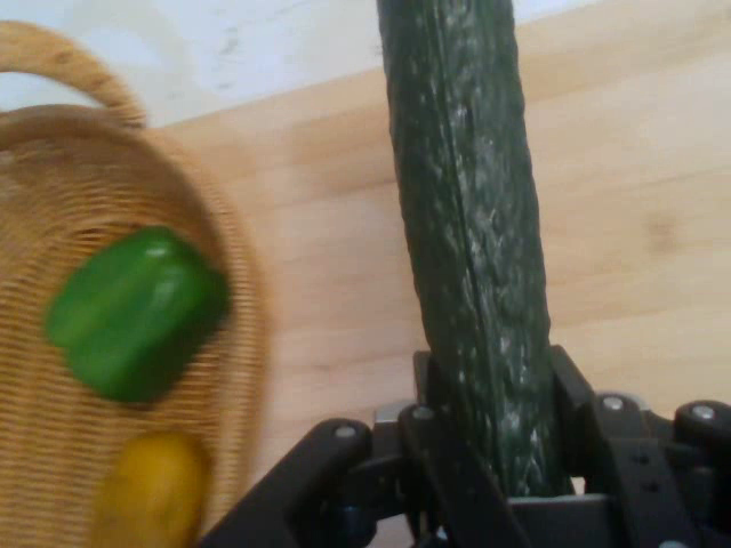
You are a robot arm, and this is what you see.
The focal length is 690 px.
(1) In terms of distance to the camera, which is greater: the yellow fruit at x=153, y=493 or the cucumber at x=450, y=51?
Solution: the yellow fruit
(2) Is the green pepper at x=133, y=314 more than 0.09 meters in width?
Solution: no
